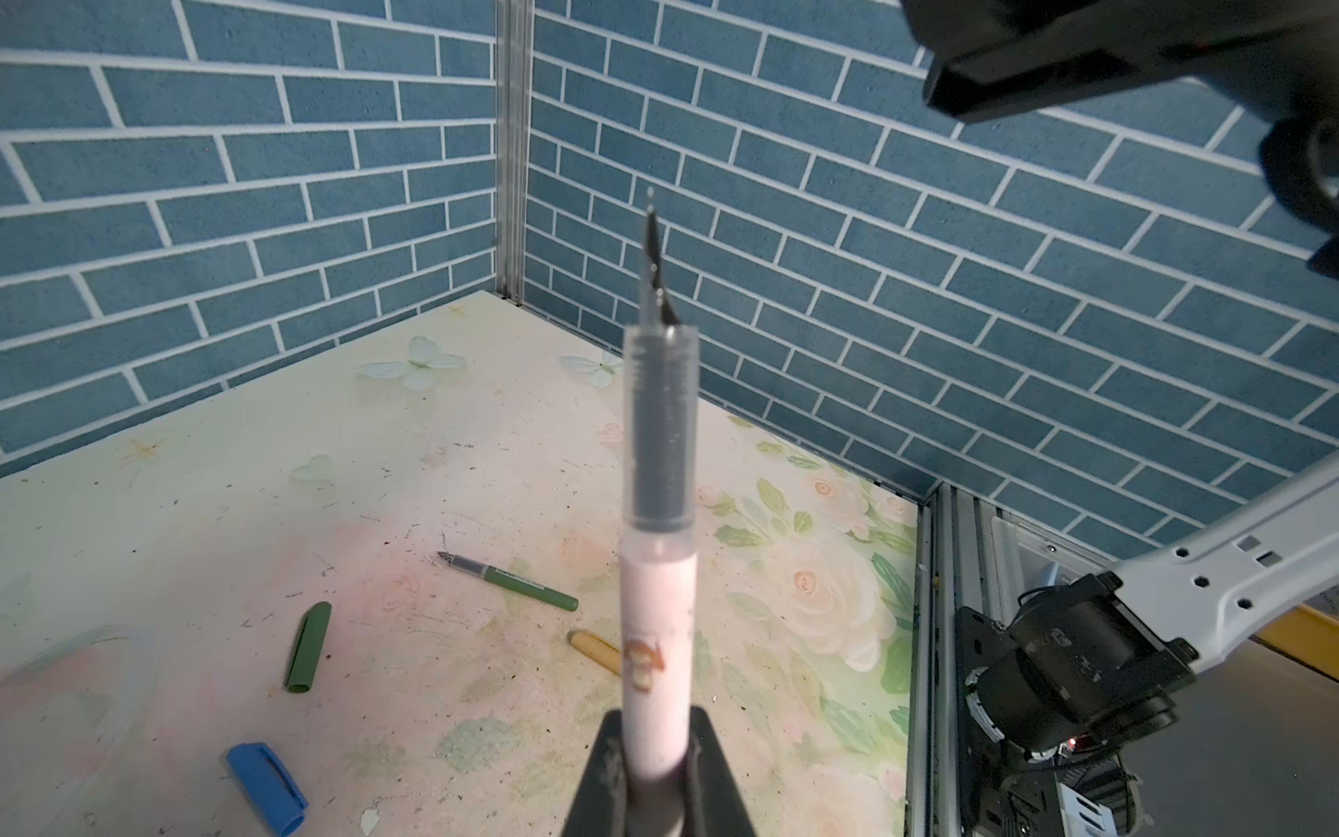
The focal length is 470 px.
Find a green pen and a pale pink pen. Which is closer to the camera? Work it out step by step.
Green pen: pixel (519, 584), depth ≈ 39.3 cm
Pale pink pen: pixel (658, 623), depth ≈ 7.2 cm
Comparison: 7.2 < 39.3
Closer: pale pink pen
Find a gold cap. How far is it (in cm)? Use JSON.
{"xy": [595, 650], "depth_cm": 36.8}
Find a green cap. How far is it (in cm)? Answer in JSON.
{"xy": [307, 648], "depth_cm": 32.2}
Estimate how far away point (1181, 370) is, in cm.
48.1
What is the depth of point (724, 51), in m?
0.52
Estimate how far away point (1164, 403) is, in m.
0.50
